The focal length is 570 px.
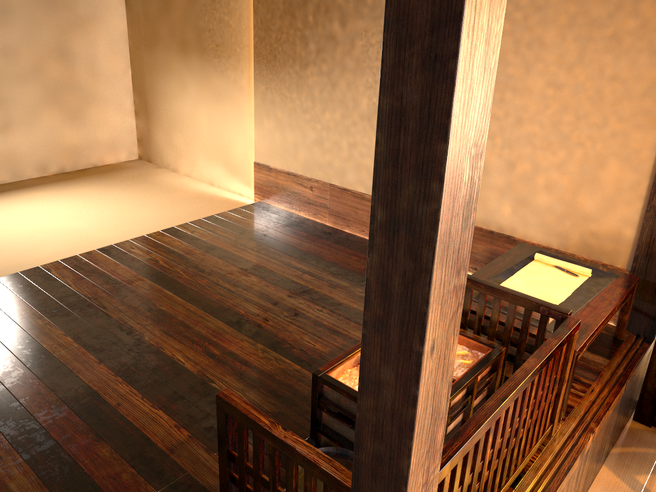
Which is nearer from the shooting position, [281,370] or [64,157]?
[281,370]

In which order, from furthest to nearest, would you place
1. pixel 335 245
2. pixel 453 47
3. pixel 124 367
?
pixel 335 245
pixel 124 367
pixel 453 47

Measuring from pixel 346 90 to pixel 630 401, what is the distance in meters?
2.43

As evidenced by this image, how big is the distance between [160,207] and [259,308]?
6.16ft

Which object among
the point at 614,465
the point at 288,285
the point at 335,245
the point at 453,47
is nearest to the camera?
the point at 453,47

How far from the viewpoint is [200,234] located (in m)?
3.91

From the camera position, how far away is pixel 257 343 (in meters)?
2.69

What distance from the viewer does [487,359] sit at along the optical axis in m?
2.11

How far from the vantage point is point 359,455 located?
947mm

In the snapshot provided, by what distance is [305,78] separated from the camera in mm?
3968

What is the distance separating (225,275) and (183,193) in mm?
1734

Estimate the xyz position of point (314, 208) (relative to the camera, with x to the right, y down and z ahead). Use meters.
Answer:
(-0.10, -0.16, 4.22)

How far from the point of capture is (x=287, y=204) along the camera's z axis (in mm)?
4402

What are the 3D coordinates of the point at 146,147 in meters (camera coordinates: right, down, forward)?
(-1.79, -0.81, 5.60)

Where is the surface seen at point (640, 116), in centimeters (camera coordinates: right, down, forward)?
(146, -53, 266)

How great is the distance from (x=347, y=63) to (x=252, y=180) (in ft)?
4.70

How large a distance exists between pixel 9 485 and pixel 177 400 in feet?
2.05

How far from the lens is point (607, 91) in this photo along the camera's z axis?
272 centimetres

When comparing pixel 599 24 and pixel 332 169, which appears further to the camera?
pixel 332 169

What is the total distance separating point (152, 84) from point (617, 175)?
13.3 ft

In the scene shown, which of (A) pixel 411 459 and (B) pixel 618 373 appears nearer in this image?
(A) pixel 411 459

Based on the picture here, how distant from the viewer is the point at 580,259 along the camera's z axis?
291 centimetres

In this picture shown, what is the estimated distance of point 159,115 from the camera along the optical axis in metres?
5.32
